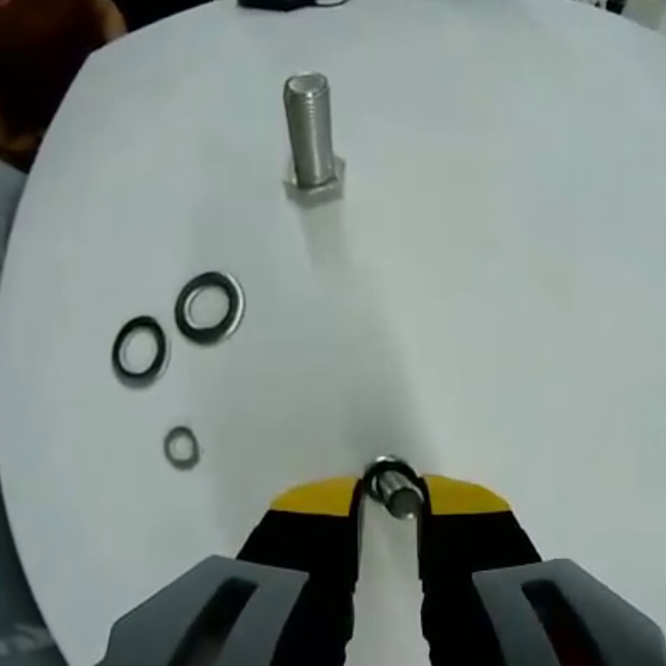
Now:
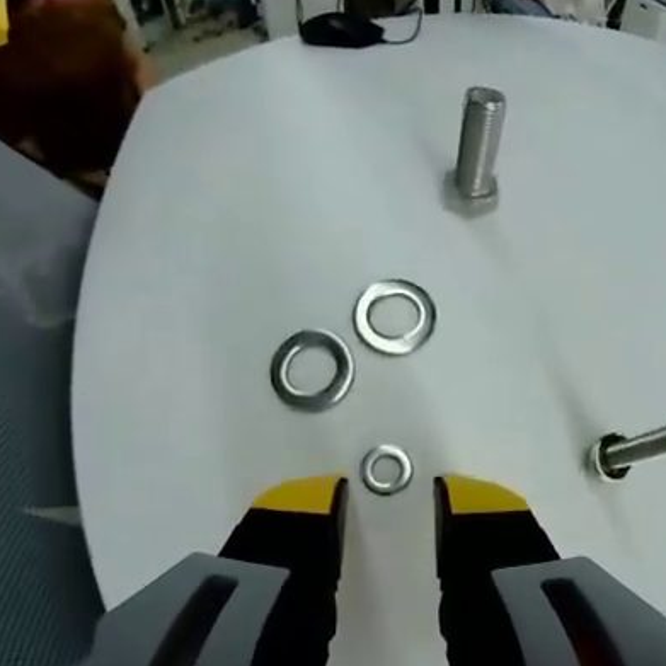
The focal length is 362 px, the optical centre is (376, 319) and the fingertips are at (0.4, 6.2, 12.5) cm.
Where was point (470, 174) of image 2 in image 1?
[306, 161]
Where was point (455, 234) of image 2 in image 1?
[292, 224]
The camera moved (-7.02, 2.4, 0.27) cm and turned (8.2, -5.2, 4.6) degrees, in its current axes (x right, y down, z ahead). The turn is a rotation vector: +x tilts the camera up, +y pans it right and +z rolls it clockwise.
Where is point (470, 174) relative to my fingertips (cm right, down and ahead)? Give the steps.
Same point in image 1: (306, 161)
Lens distortion: too large to triangulate
Depth: about 16.7 cm
Right of the camera: about 4.8 cm
Down from the camera: about -7.3 cm
From the fingertips = (right, down, depth) - fingertips = (4.8, -7.3, 16.7) - (0.4, 6.2, 12.5) = (4.4, -13.5, 4.2) cm
Is that point where the fingertips would close? no
